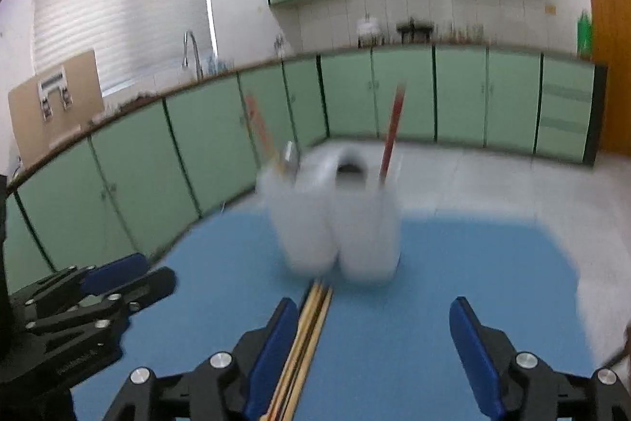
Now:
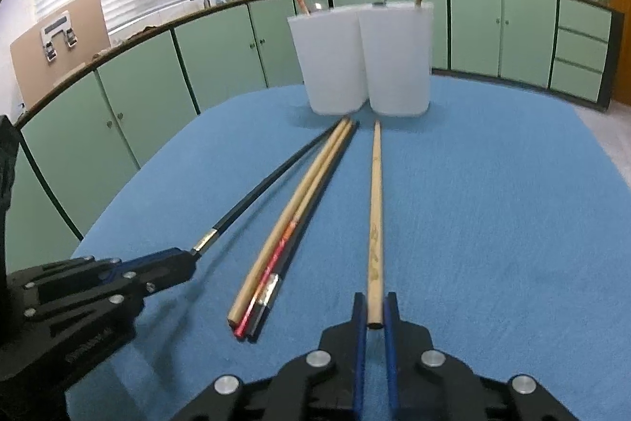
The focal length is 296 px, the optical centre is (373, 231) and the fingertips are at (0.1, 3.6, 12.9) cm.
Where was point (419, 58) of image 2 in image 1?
[384, 232]
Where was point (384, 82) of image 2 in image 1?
[353, 252]
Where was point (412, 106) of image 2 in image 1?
[381, 272]
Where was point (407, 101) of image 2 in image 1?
[375, 268]
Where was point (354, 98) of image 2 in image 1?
[327, 257]
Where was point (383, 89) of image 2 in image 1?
[353, 257]
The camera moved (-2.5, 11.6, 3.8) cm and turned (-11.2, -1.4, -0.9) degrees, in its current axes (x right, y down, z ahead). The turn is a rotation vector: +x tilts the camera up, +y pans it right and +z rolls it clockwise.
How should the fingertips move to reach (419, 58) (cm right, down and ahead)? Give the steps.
Same point in image 1: (384, 232)
Lens distortion: too large to triangulate
Depth: about 25.3 cm
Right of the camera: about 4.5 cm
Down from the camera: about -17.0 cm
From the fingertips = (right, down, depth) - fingertips = (4.5, -17.0, 25.3) - (0.1, 3.6, 12.9) = (4.4, -20.6, 12.4) cm
Between the fingers? no
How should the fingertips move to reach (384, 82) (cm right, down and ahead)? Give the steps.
Same point in image 1: (353, 252)
Lens distortion: too large to triangulate
Depth: about 27.9 cm
Right of the camera: about 1.1 cm
Down from the camera: about -15.4 cm
From the fingertips = (right, down, depth) - fingertips = (1.1, -15.4, 27.9) - (0.1, 3.6, 12.9) = (1.0, -19.0, 15.0) cm
Between the fingers? no
